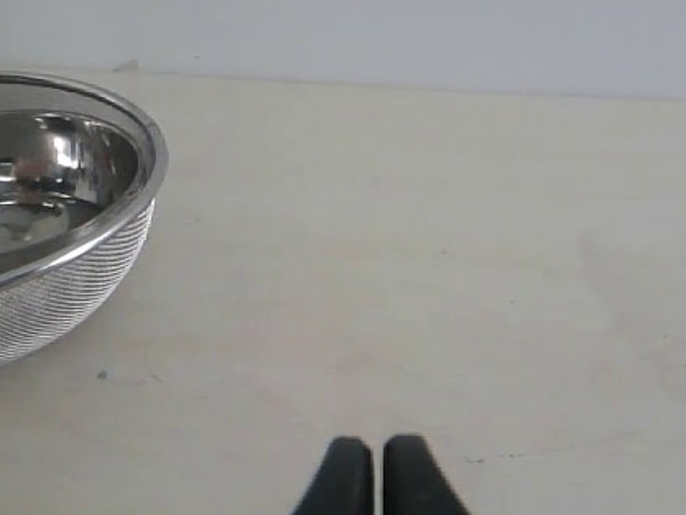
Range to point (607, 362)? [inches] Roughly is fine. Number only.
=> 16
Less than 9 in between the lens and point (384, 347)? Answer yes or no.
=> No.
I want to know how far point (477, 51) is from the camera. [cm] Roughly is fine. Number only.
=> 65
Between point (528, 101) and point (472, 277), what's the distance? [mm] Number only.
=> 257
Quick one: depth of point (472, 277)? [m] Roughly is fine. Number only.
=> 0.45
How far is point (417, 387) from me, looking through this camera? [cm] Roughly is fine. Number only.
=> 38
